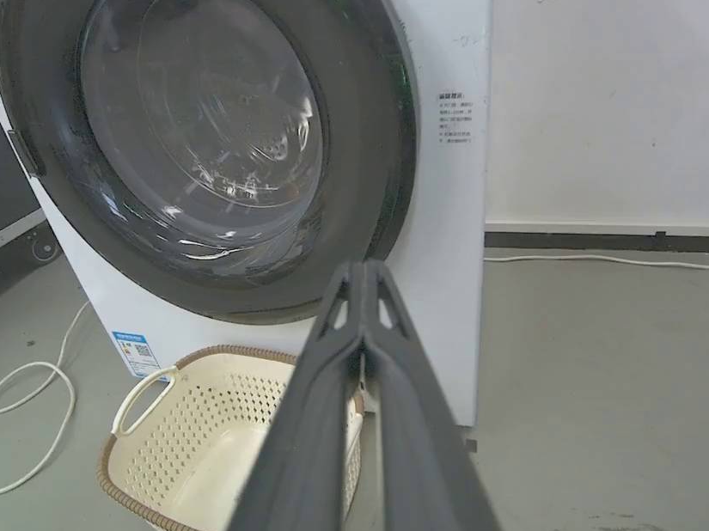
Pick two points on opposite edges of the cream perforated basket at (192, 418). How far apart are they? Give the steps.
True span ≈ 24.6 cm
Edges: (149, 522), (224, 345)
Apparent span = √((224 − 149)² + (522 − 345)²) = 192 px
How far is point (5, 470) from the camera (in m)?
0.673
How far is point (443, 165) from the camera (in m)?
0.411
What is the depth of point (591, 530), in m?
0.502
